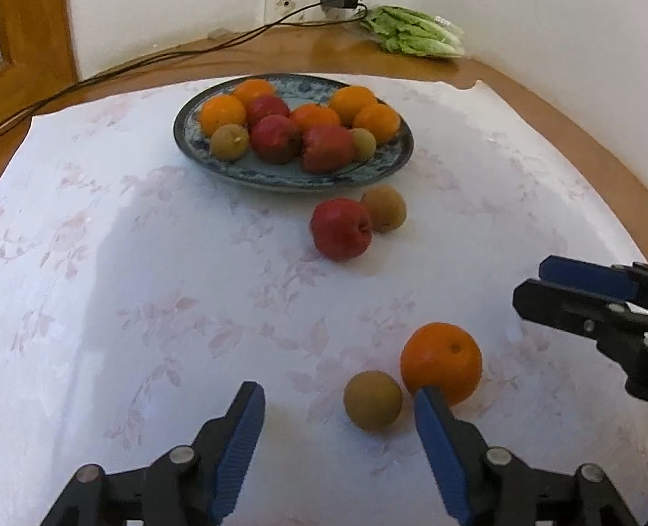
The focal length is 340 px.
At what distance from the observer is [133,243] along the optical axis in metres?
0.166

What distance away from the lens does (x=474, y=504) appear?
0.179 ft

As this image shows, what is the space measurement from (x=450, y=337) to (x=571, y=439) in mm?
110

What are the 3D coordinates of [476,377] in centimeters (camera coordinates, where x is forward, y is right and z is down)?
(11.7, 6.0, 4.4)

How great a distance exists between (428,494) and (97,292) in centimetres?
18.5

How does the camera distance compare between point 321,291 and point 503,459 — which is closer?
point 503,459

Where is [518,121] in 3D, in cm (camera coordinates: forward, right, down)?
(36.2, 25.1, -19.6)

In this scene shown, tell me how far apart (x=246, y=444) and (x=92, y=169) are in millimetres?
226

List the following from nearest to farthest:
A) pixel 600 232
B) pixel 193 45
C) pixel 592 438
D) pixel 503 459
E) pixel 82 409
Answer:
pixel 503 459 → pixel 82 409 → pixel 592 438 → pixel 600 232 → pixel 193 45

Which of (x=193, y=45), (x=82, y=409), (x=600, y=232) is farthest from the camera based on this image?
(x=193, y=45)

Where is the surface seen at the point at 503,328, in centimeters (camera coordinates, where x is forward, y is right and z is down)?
(16.9, 10.2, 3.5)

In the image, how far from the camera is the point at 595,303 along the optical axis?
0.327 ft

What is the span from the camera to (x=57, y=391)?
11.1 cm

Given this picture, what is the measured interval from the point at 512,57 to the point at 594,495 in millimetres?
820

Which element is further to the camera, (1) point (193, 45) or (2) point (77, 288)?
(1) point (193, 45)

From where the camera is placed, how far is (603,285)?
0.433ft

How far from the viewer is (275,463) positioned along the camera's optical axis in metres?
0.113

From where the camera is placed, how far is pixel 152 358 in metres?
0.131

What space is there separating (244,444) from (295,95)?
28.5cm

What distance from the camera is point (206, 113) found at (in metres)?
0.201

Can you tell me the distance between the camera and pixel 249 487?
0.346 feet

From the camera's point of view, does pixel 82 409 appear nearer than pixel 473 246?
Yes

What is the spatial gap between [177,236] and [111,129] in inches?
6.54
